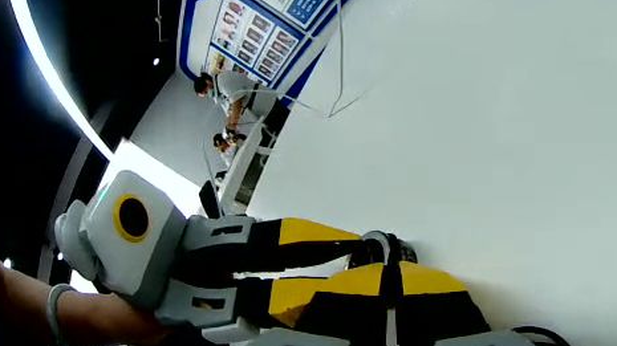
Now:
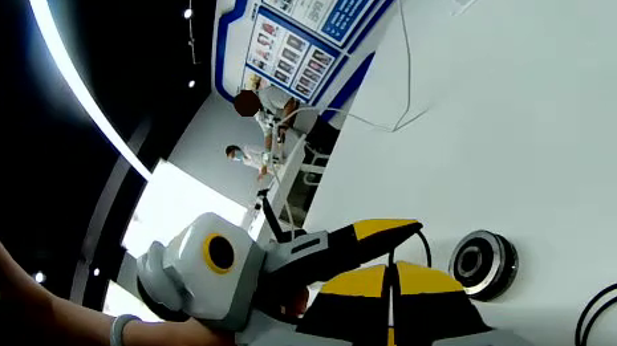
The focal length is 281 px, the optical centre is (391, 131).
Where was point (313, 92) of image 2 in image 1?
[276, 73]
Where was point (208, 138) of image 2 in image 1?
[171, 117]
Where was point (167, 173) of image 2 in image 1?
[129, 152]
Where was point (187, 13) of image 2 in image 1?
out of view
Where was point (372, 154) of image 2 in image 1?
[309, 140]
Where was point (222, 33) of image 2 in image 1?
[189, 11]
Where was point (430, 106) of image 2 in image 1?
[364, 93]
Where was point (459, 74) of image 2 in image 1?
[395, 60]
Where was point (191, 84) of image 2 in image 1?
[156, 61]
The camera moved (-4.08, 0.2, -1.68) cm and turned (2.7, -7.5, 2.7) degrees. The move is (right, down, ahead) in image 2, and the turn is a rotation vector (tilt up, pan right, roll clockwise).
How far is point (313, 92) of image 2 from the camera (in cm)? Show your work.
In image 1: (276, 73)
Lens distortion: too large to triangulate
Estimated depth: about 349.1 cm
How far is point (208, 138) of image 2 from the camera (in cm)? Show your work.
In image 1: (171, 117)
Lens distortion: too large to triangulate
Estimated depth: about 388.2 cm
